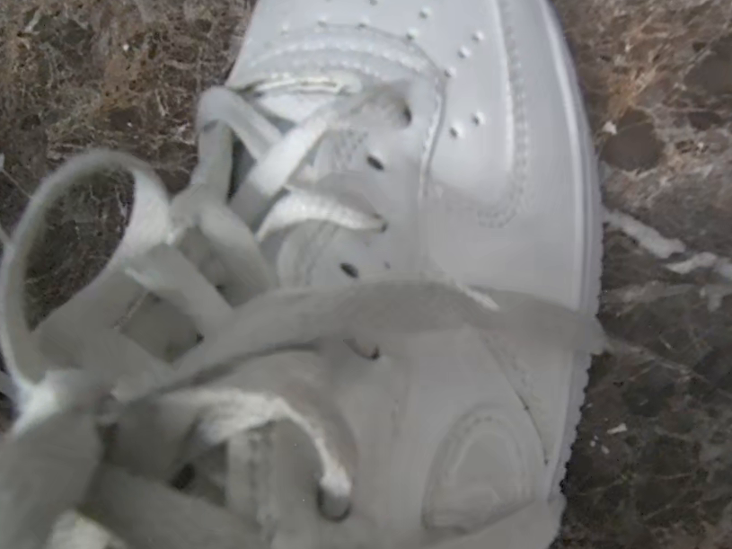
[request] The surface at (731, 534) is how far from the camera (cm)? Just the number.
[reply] 14.0
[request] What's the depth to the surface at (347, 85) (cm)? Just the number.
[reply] 15.6
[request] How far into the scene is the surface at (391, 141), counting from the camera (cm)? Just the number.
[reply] 14.7
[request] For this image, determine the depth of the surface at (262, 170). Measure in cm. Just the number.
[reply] 13.9
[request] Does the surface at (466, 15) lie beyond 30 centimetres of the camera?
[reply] No
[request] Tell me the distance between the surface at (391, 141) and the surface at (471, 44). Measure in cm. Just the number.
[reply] 3.3
